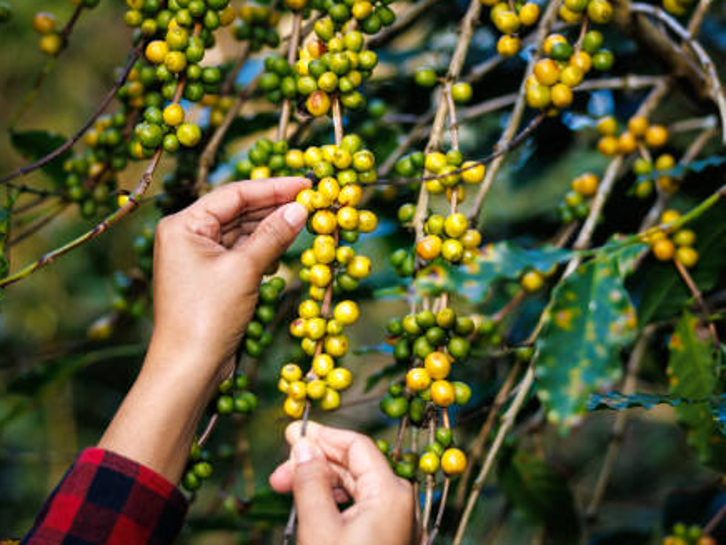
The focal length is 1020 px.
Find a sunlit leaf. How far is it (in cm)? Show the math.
Pixel: (583, 339)
Opposite edges: (556, 422), (608, 259)
Span in pixels = sqrt((608 - 556)**2 + (422 - 259)**2) = 171 px
True span ~ 9.7 cm
Depth = focal length * true span / span in pixels = 1020 * 9.7 / 171 = 57.9 cm
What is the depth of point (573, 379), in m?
0.57
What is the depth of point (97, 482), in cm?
71.6
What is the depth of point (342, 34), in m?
0.74
